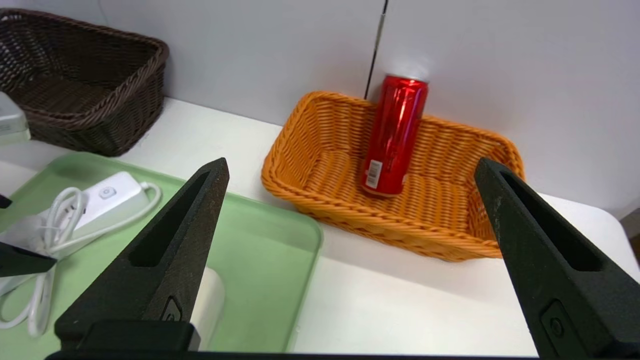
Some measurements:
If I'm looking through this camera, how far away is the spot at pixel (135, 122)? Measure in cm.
Depth: 46.5 cm.

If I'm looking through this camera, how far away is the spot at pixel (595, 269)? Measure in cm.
Depth: 7.5 cm.

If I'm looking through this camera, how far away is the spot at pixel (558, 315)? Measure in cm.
Depth: 7.3 cm.

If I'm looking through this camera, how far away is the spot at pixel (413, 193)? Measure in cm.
Depth: 45.8 cm.

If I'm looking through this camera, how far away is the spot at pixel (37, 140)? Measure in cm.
Depth: 47.3 cm.

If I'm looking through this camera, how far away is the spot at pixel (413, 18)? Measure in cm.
Depth: 37.1 cm.

